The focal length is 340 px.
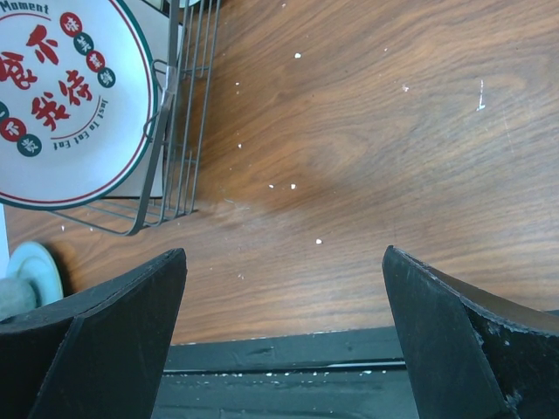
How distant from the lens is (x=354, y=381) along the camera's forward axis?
33.0 centimetres

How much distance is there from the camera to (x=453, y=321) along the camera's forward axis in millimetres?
87

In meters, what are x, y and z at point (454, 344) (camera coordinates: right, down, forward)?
(0.043, 0.033, 0.086)

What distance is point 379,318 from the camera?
319mm

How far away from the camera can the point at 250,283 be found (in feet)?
1.291

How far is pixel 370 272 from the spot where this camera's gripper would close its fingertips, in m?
0.195

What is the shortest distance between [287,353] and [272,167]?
0.668 feet

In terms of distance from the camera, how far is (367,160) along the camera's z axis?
32.4 cm

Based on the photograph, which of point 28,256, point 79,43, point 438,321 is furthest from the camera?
point 28,256

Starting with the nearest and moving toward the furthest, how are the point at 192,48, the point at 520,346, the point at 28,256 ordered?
the point at 520,346, the point at 192,48, the point at 28,256

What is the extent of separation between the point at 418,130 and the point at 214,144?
0.237m

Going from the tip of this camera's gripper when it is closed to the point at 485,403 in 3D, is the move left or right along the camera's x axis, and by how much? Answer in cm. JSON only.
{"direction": "right", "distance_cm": 4.5}

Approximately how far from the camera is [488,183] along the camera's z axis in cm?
27.4

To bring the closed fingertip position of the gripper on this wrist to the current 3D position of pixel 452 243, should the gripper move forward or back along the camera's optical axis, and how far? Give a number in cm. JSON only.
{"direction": "forward", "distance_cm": 13.9}

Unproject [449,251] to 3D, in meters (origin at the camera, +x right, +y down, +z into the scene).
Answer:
(0.138, 0.031, 0.289)

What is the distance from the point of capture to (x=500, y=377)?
0.223 ft

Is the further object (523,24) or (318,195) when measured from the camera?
(318,195)

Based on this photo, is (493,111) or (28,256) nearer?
(493,111)

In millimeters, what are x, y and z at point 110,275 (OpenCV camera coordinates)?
(-273, 94, 529)

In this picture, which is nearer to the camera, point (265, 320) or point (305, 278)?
point (305, 278)

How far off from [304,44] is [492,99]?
0.619 feet

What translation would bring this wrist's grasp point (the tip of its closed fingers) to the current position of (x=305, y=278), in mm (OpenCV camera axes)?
(21, 48, 209)

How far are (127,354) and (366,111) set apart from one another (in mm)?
292

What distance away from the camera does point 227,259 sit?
16.15 inches

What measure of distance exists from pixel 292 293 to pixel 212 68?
28.6 cm

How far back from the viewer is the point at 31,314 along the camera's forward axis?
0.263ft

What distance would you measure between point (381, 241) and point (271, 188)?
132 mm
